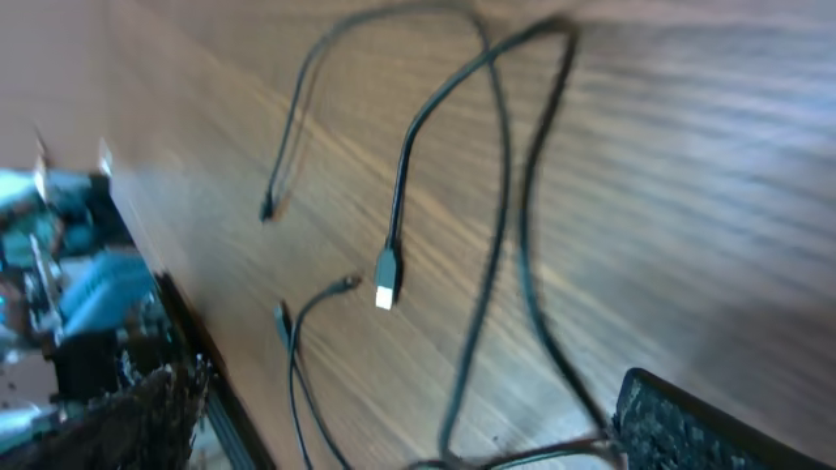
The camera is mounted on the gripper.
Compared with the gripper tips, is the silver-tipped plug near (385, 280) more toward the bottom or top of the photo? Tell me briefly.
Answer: The silver-tipped plug near (385, 280) is closer to the top edge than the gripper tips.
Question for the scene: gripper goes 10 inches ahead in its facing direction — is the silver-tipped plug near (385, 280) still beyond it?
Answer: No
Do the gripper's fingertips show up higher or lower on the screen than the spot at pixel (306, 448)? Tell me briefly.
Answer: In the 2D image, the gripper's fingertips appear higher than the spot at pixel (306, 448).
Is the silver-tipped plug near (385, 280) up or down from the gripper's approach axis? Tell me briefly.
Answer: The gripper should go down.
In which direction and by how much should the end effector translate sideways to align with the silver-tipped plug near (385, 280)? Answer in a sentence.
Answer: The left/right gap between the gripper fingers and the silver-tipped plug near (385, 280) measures 2.0 centimetres left.
